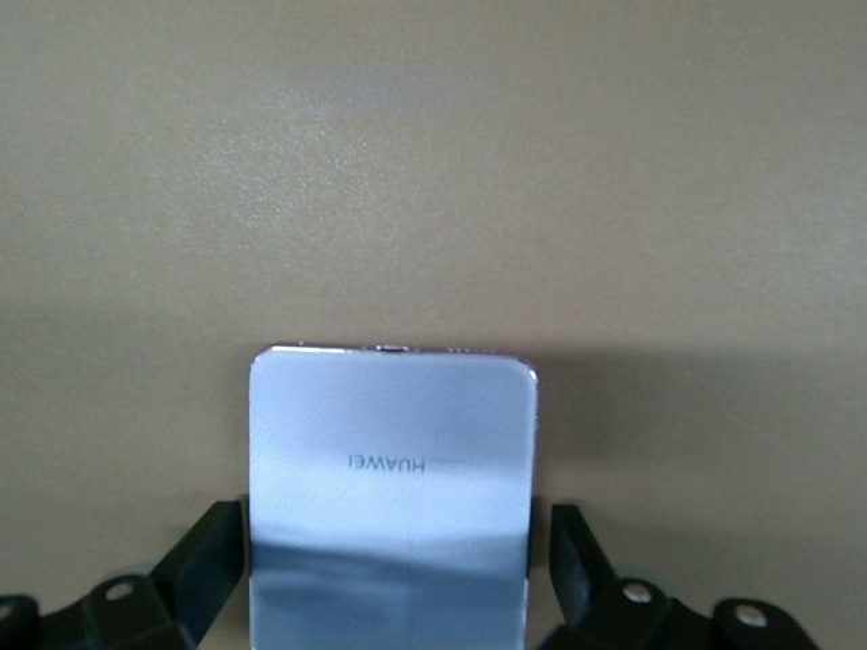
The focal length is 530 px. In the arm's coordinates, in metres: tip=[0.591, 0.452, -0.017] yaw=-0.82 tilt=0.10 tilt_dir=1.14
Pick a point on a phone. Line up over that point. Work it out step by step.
Phone: pixel (393, 474)
Spot straight below the gripper: (402, 517)
Gap right in the image: about 0.001 m
Gap up in the image: about 0.023 m
Image right, in the arm's axes = (cos(yaw), sin(yaw)) = (cos(-0.82), sin(-0.82)) = (0.682, -0.731)
Image up, in the arm's axes = (-sin(yaw), cos(yaw)) = (0.731, 0.682)
Move = gap right * image right + gap up * image up = 0.001 * (0.682, -0.731) + 0.023 * (0.731, 0.682) = (0.017, 0.015) m
Goal = tip + move = (0.591, 0.452) + (0.017, 0.015) = (0.608, 0.467) m
Length of the move = sqrt(0.017^2 + 0.015^2) = 0.023 m
Lined up already (within 0.02 m)? 0.023 >= 0.02, so no
